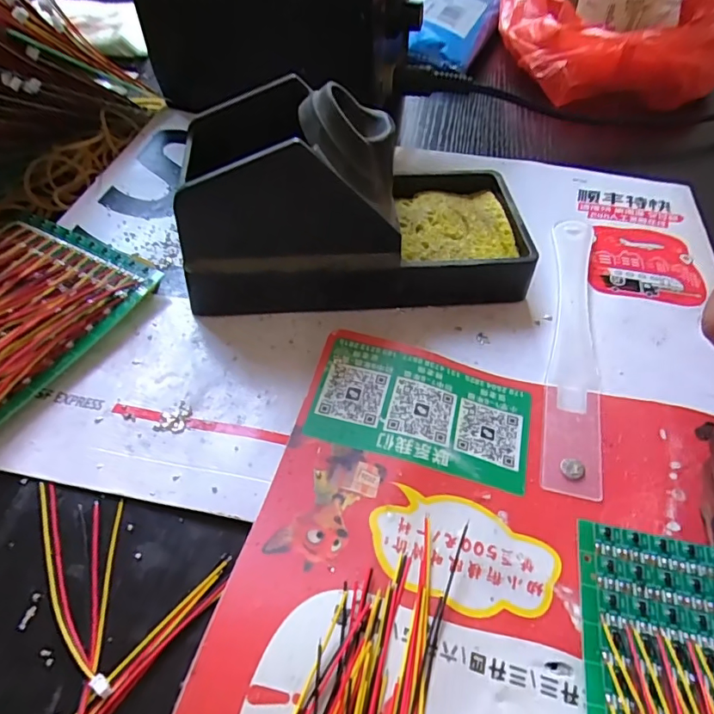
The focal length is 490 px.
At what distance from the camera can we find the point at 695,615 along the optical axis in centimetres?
14.3

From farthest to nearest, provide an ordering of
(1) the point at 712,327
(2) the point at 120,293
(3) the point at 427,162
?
(3) the point at 427,162 > (2) the point at 120,293 > (1) the point at 712,327

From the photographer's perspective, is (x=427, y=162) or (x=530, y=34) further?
(x=530, y=34)

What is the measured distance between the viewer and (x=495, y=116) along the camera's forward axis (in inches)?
13.44

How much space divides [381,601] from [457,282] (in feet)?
0.437

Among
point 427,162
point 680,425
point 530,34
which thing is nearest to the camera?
point 680,425

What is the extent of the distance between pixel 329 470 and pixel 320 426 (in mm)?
17

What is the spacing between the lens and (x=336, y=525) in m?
0.157

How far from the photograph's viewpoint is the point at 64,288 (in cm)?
20.9

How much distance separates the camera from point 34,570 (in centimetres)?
15.0

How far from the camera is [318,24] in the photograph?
264mm

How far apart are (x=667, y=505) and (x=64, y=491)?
204 millimetres

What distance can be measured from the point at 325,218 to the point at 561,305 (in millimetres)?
114

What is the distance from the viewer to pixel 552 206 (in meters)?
0.273

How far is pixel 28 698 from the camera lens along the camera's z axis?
131 millimetres

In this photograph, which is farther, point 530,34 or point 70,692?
point 530,34

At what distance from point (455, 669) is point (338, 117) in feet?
0.590

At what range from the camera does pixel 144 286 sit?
213 mm

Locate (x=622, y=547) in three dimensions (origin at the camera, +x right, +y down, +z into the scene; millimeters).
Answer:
(84, 60, 154)

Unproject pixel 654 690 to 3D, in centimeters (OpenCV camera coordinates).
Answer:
(8.1, 9.0, 13.2)

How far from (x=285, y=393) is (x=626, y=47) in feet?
1.092

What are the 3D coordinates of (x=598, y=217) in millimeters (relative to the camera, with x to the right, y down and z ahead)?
(133, -77, 269)

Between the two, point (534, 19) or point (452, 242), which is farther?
point (534, 19)
